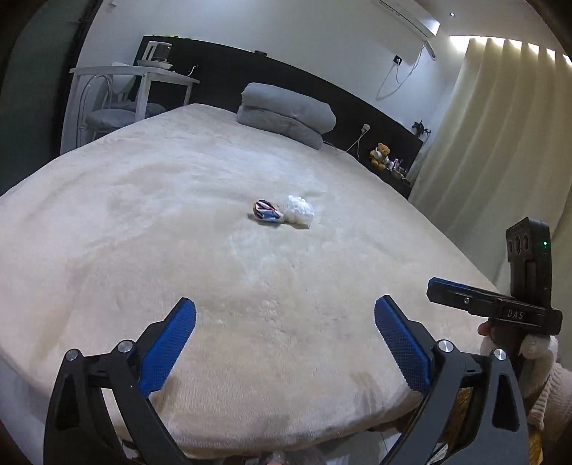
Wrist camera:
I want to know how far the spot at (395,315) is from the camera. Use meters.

0.092 meters

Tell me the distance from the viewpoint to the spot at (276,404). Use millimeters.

154 millimeters

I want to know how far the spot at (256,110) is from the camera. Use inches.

53.4 inches

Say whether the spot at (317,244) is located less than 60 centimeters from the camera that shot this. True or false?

True

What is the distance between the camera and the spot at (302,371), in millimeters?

187 millimeters

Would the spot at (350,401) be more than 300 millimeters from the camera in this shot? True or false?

False

